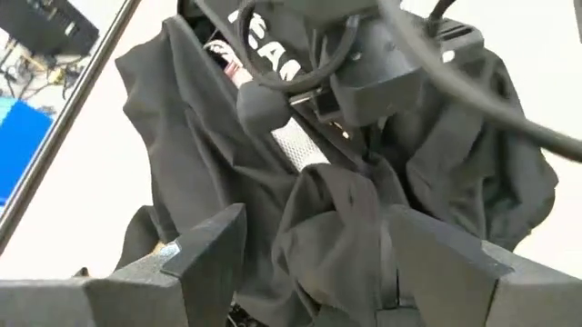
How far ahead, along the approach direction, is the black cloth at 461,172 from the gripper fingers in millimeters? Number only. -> 125
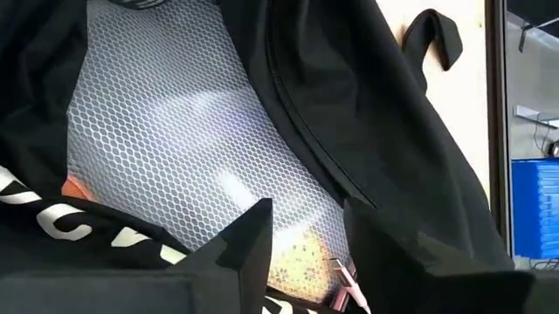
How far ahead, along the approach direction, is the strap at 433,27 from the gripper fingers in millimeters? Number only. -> 304
